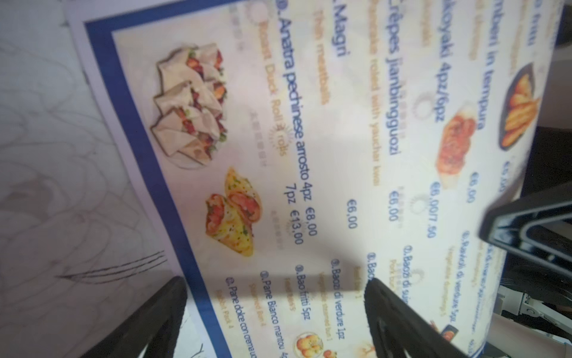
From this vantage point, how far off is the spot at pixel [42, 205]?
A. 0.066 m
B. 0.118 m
A
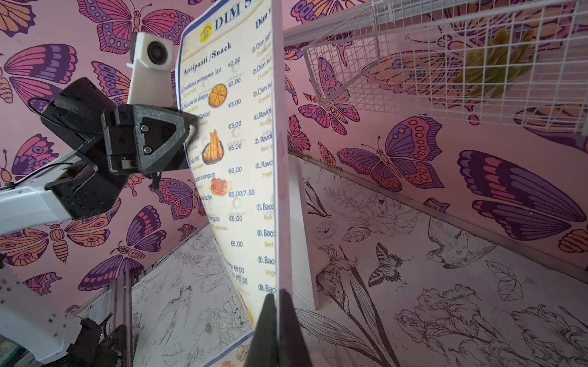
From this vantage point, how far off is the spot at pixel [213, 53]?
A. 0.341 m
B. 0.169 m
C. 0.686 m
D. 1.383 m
B
